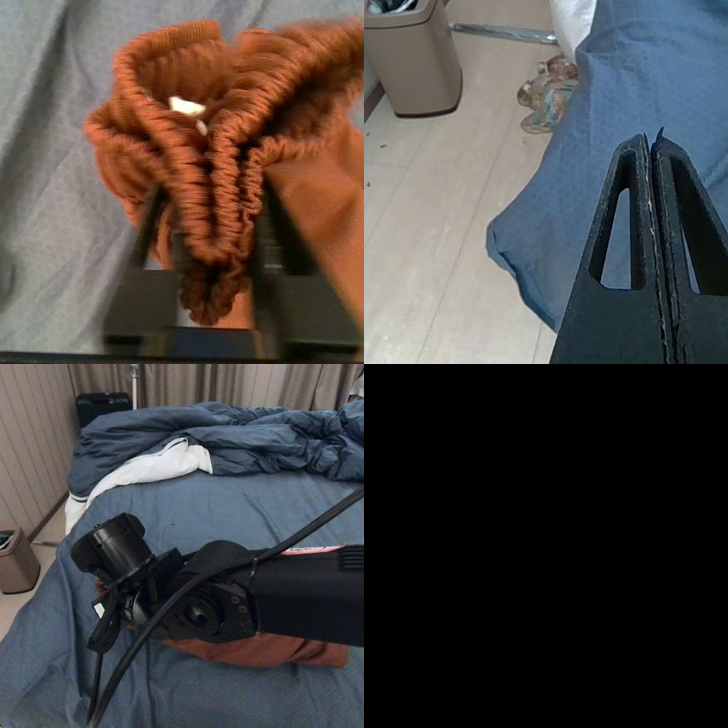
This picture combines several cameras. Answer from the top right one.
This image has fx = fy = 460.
> how far away is the spot at pixel column 384, row 114 from the camera in this shot
Report lengths in meters. Answer in JSON.
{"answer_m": 1.32}
> Let me know the depth of the crumpled cloth at column 545, row 98. Report lengths in meters. Answer in JSON.
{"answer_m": 1.25}
> Work out how far the spot at pixel column 501, row 116 is from the camera's viewpoint. Report lengths in meters. Answer in JSON.
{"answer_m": 1.27}
> Determine whether the spot at pixel column 679, row 40 is positioned farther from the camera than the spot at pixel column 404, row 81. Answer in JSON.
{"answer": false}
> Between the spot at pixel column 675, row 40 and the spot at pixel column 534, row 91, which is at greater depth? Answer in JSON.
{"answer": "spot at pixel column 534, row 91"}
> Along the viewing direction, how far away is the spot at pixel column 508, row 112, in meters? Answer in JSON.
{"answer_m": 1.27}
